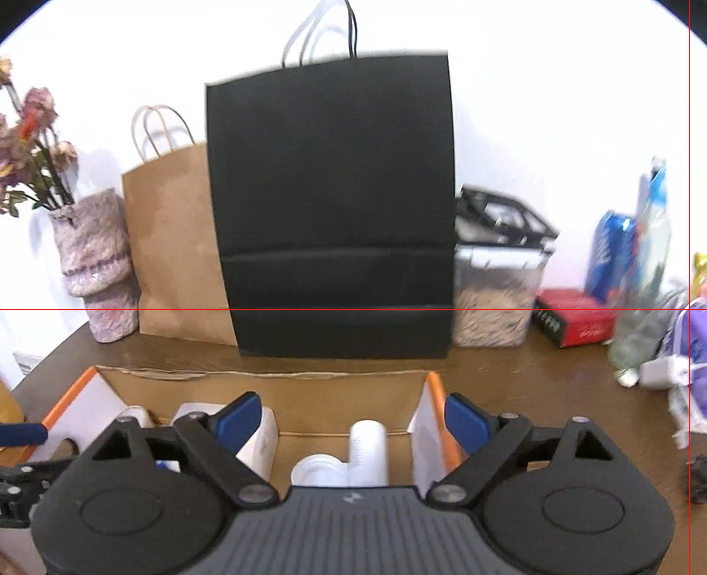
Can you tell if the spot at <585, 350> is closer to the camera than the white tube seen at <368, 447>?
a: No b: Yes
a
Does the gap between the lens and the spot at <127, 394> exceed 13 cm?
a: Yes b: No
a
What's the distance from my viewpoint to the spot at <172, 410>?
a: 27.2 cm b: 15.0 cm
a
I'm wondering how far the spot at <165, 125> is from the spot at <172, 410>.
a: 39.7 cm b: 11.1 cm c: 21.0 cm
a
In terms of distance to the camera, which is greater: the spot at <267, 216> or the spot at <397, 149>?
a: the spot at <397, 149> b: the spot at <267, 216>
b
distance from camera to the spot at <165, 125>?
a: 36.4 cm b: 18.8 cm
a
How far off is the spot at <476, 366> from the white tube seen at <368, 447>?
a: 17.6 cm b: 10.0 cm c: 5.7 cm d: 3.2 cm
a
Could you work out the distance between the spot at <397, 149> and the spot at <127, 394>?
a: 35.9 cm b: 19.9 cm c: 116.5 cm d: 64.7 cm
a
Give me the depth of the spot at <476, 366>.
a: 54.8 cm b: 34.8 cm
b
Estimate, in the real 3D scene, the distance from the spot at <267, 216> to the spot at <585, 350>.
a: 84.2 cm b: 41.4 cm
b
